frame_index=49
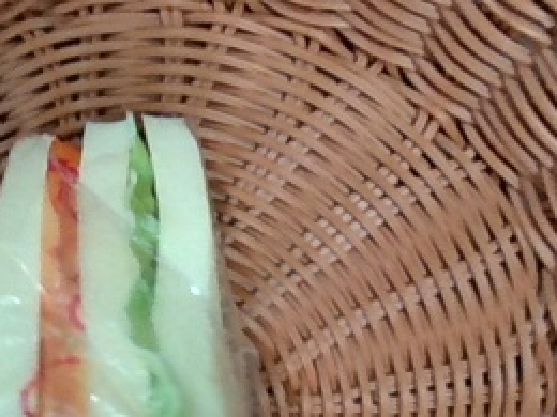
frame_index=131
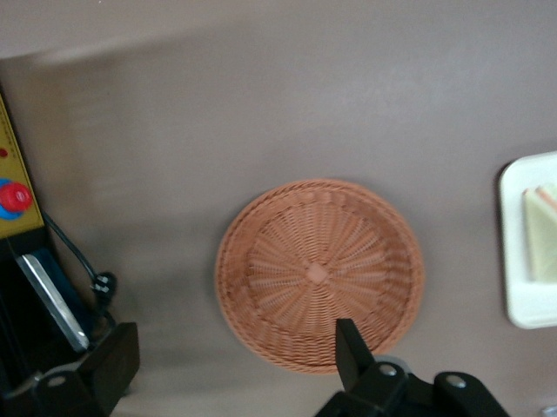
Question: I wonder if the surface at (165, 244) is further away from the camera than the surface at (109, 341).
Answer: yes

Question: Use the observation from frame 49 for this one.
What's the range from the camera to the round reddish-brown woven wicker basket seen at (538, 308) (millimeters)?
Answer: about 219 millimetres

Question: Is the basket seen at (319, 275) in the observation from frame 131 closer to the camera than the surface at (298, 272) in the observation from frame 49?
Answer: no

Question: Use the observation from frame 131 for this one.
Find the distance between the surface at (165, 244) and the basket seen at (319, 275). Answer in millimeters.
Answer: about 248 millimetres

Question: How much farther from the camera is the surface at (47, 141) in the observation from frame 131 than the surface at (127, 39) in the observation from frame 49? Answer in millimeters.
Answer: 301 millimetres

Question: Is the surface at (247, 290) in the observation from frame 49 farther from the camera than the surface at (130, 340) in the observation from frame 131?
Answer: yes

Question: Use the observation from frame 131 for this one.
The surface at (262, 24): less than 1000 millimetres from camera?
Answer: yes

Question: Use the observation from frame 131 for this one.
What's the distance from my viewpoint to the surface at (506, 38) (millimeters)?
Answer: about 457 millimetres

